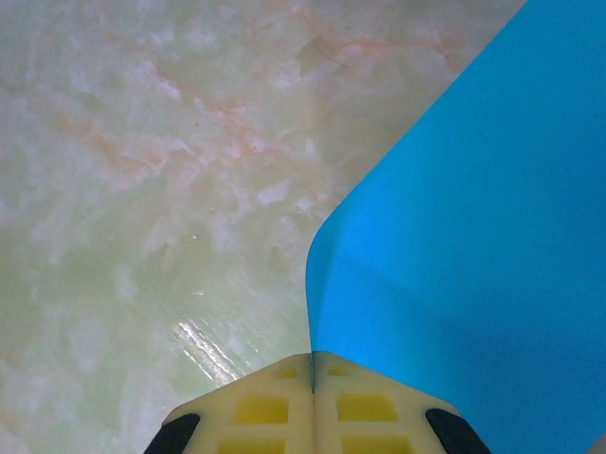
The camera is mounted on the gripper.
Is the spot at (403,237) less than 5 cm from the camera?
no
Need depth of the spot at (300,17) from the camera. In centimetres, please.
Around 17.0 cm.
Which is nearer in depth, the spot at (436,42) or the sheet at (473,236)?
Going with the sheet at (473,236).
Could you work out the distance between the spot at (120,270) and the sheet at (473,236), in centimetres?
It's about 14.8 cm.
